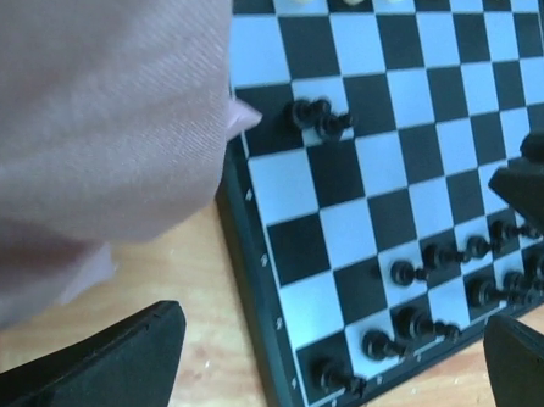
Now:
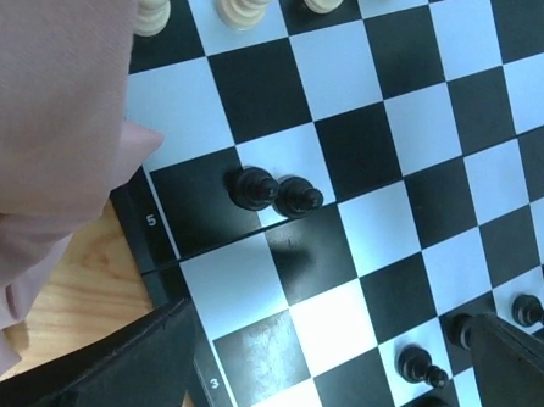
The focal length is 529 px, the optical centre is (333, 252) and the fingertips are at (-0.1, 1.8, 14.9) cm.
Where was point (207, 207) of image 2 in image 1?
[269, 123]
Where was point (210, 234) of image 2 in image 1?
[270, 142]
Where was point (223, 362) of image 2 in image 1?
[272, 245]
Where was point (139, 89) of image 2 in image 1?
[233, 28]
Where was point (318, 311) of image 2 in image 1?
[339, 218]
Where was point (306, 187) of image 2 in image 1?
[339, 114]
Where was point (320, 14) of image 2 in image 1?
[348, 4]
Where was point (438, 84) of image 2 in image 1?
[420, 69]
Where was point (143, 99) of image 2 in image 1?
[234, 35]
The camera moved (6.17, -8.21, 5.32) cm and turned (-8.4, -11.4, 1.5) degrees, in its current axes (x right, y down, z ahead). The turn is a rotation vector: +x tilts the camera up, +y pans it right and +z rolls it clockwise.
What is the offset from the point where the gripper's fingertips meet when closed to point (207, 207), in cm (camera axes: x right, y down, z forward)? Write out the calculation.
In image 1: (269, 123)
Lens distortion: small
Without the rotation = (269, 123) rotated by (8.4, 11.4, -1.5) degrees = (370, 38)
Parallax in y = 38 − 207 = -169 px
Pixels from centre = 38 − 252 = -214 px
Depth = (focal length × move down − pixels from centre × move ahead) / parallax = (529 × (-8.21) − (-214) × 5.32) / (-169) = (-4343.09 − (-1138.48)) / (-169) = -3204.61 / (-169) = 19.0 cm
Right of the camera = (x − centre x) × depth / focal length = (207 − 333) × 19.0 / 529 = -4.5 cm
Down from the camera = (y − centre y) × depth / focal length = (207 − 252) × 19.0 / 529 = -1.6 cm
From the fingertips = (right, down, depth) − fingertips = (-4.5, -1.6, 19.0) − (-0.1, 1.8, 14.9) = (-4.4, -3.4, 4.1) cm
Between the fingers? no
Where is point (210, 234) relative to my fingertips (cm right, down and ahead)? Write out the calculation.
In image 1: (270, 142)
Lens distortion: small
Without the rotation = (270, 142) rotated by (8.4, 11.4, -1.5) degrees = (371, 59)
Parallax in y = 59 − 234 = -175 px
Pixels from centre = 59 − 252 = -193 px
Depth = (focal length × move down − pixels from centre × move ahead) / parallax = (529 × (-8.21) − (-193) × 5.32) / (-175) = (-4343.09 − (-1026.76)) / (-175) = -3316.33 / (-175) = 19.0 cm
Right of the camera = (x − centre x) × depth / focal length = (210 − 333) × 19.0 / 529 = -4.4 cm
Down from the camera = (y − centre y) × depth / focal length = (234 − 252) × 19.0 / 529 = -0.6 cm
From the fingertips = (right, down, depth) − fingertips = (-4.4, -0.6, 19.0) − (-0.1, 1.8, 14.9) = (-4.3, -2.4, 4.1) cm
Between the fingers? no
